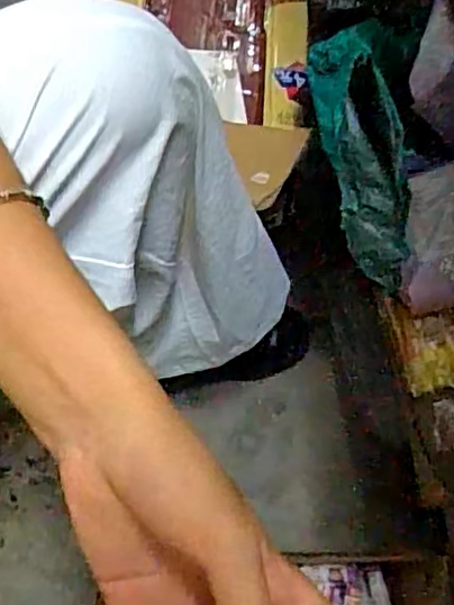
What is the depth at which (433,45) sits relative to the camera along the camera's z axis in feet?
2.099

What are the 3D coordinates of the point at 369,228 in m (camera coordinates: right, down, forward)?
(0.127, -0.066, 0.582)

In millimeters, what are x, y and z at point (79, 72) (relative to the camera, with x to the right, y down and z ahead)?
(-72, -112, 317)

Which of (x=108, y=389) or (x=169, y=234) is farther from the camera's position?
(x=169, y=234)

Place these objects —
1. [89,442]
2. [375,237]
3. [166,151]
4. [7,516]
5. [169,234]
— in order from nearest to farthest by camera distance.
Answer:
[89,442] < [166,151] < [169,234] < [375,237] < [7,516]

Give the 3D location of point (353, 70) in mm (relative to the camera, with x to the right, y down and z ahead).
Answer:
(107, -197, 546)

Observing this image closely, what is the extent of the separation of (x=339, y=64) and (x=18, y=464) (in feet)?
1.796

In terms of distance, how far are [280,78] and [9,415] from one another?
48.2 cm

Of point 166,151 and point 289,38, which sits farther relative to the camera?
point 289,38

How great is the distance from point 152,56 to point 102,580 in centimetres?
24.2

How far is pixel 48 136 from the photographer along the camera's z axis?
32.1 centimetres

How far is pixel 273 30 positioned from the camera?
2.176 feet

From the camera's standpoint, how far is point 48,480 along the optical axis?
29.62 inches

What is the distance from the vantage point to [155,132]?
34.3 cm

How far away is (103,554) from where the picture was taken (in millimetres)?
259

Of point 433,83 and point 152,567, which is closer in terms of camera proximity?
point 152,567

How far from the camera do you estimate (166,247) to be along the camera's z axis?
0.432 m

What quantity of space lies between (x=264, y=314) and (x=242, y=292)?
0.054m

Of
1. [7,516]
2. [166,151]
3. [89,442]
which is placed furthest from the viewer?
[7,516]

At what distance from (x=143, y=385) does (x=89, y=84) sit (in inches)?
6.16

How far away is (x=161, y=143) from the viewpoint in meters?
0.350

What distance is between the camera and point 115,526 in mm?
254

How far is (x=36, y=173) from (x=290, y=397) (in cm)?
48.7
